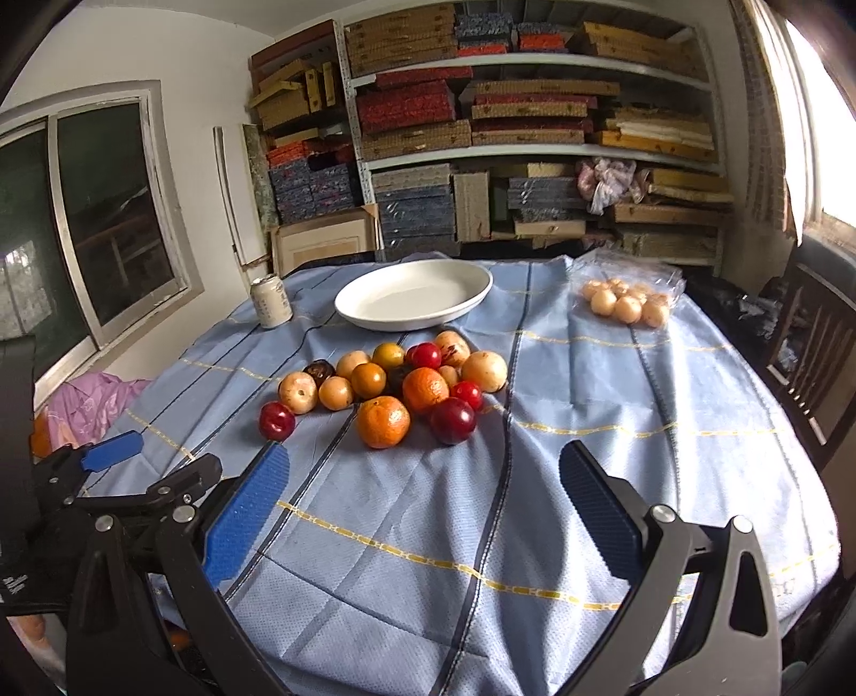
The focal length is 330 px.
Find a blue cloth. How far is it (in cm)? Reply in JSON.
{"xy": [420, 566], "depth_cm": 18.8}
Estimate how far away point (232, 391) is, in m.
0.405
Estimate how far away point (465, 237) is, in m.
1.602
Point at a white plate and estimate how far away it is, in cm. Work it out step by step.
Position in the image: (411, 295)
Endpoints: (337, 310), (492, 280)
Size in pixels = √((492 − 337)² + (310 − 280)²) = 158 px
Real size ≈ 25.5 cm
Distance = focal length × real size / size in pixels = 330 × 25.5 / 158 = 53.3 cm
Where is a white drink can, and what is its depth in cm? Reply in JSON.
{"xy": [268, 295], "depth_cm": 53.5}
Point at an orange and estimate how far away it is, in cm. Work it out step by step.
Position in the image: (381, 419)
Endpoints: (357, 429), (409, 414)
Size in pixels = √((409 − 357)² + (429 − 414)²) = 54 px
Real size ≈ 4.8 cm
Distance = focal length × real size / size in pixels = 330 × 4.8 / 54 = 29.3 cm
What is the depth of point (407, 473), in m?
0.264
